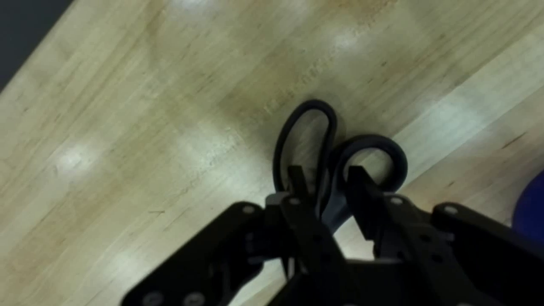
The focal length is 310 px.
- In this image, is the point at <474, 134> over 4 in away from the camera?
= Yes.
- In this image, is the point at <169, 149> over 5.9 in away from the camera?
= Yes.
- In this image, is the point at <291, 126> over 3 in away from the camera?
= Yes.
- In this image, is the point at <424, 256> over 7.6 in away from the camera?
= No.
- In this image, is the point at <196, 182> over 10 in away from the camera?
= No.
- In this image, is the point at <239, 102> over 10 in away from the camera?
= No.
